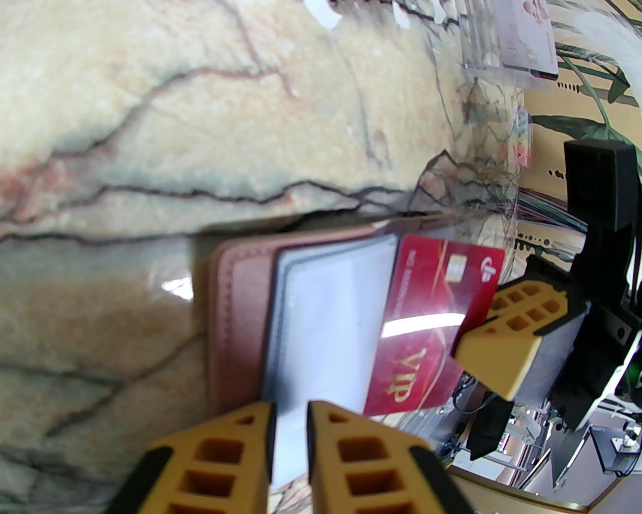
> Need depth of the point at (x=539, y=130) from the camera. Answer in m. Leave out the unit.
0.494
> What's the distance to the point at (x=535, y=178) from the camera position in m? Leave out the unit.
0.531
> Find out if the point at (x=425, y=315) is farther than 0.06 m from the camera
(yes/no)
Yes.
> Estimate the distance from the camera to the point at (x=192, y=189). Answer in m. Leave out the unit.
0.067
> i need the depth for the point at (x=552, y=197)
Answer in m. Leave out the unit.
0.433
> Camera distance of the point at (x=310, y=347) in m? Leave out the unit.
0.094
